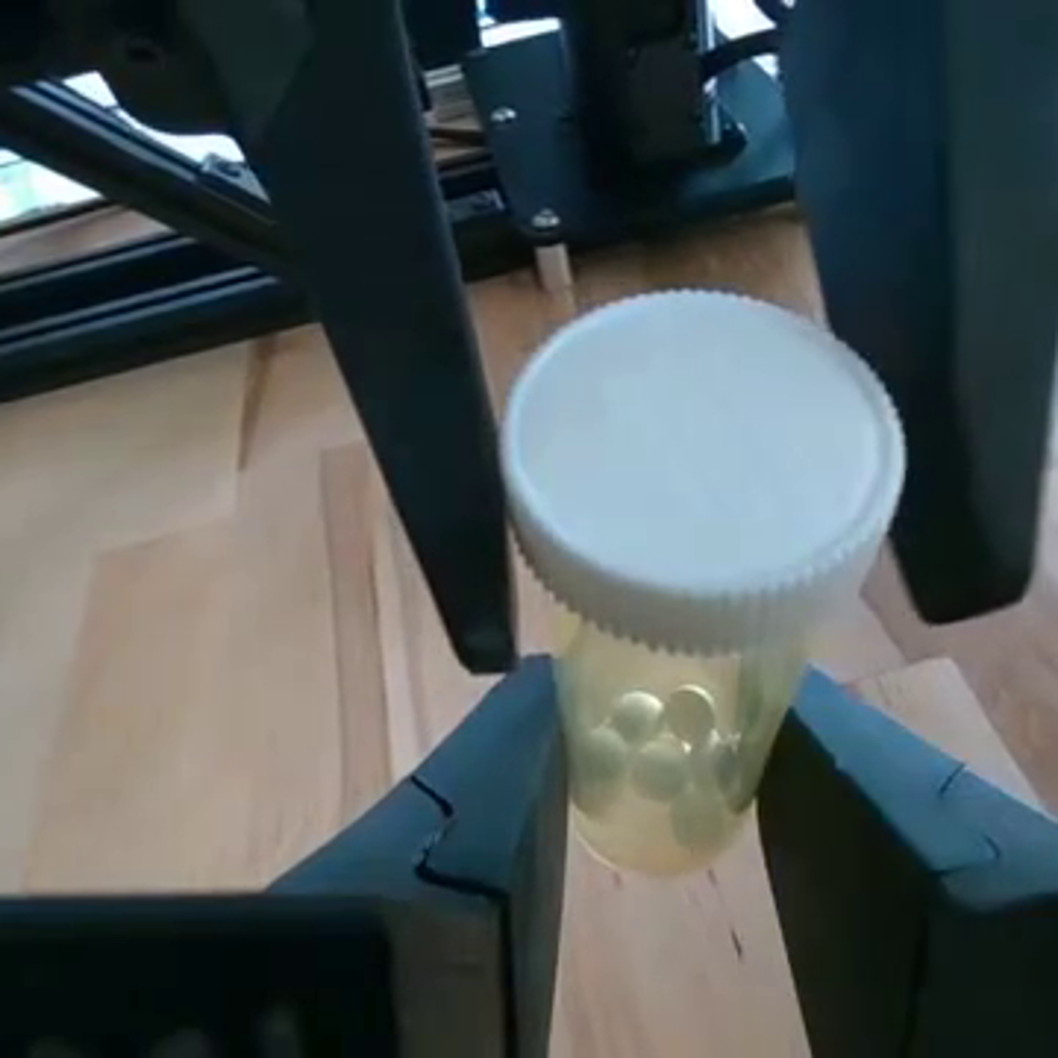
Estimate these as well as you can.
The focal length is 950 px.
The white cap sits 6.1cm from the camera.
To fit around the white cap, the fingers should spread 2.5cm.
